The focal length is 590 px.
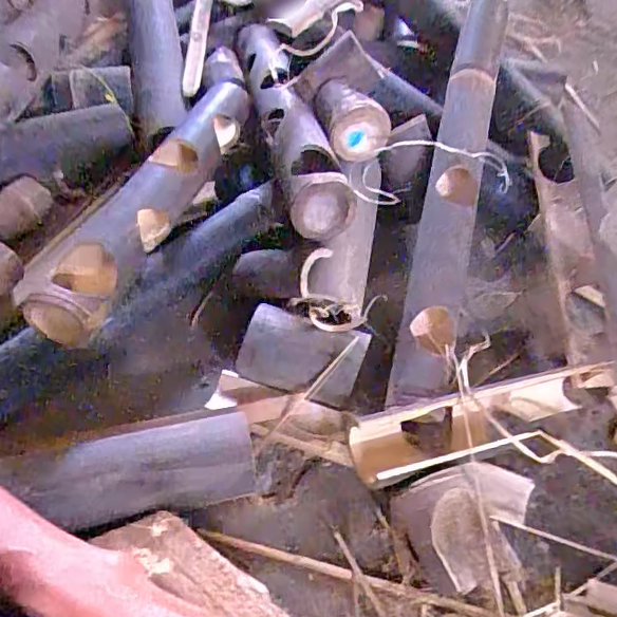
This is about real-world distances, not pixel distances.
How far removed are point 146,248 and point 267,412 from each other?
0.809 feet

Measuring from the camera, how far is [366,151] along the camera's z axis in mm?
762

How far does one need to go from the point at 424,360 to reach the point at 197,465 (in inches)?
10.20

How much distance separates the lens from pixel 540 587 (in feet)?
1.804

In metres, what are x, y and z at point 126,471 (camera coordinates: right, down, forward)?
(-0.161, 0.144, 0.522)

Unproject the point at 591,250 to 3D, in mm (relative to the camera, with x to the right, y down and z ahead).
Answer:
(348, -71, 727)

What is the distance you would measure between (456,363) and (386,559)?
0.206 metres

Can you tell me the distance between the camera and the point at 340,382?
62.2 centimetres

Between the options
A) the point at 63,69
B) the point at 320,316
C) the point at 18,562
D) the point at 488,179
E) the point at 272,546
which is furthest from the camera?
the point at 63,69

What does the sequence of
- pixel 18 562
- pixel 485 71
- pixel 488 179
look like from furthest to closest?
pixel 485 71 > pixel 488 179 > pixel 18 562

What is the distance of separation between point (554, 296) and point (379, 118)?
1.014 feet

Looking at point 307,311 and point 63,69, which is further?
point 63,69

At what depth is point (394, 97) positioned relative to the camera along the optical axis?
0.818 metres

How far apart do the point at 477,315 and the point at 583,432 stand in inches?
7.35

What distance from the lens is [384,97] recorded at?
816 mm

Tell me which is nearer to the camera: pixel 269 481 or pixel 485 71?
pixel 269 481

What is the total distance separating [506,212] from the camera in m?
0.747

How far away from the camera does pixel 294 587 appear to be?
1.794ft

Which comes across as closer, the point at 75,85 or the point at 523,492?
the point at 523,492

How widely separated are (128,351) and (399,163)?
1.290 ft

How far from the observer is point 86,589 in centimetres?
28.9

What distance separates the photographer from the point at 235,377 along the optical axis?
2.103 feet

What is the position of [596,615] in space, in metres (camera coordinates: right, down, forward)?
(0.257, 0.274, 0.526)
